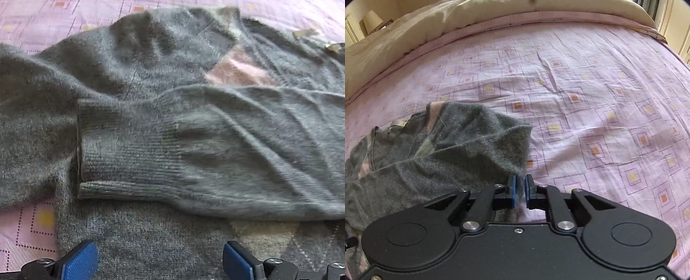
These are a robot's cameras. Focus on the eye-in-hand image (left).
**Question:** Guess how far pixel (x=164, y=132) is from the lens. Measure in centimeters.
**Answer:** 19.1 centimeters or so.

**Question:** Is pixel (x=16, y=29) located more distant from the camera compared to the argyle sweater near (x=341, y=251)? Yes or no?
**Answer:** Yes.

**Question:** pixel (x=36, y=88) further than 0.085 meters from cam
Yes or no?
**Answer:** Yes.

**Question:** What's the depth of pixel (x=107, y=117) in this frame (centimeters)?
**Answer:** The camera is 18.9 centimeters from pixel (x=107, y=117).

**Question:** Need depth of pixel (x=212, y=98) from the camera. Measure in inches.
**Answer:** 8.2 inches or so.

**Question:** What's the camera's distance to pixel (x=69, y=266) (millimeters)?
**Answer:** Roughly 97 millimeters.

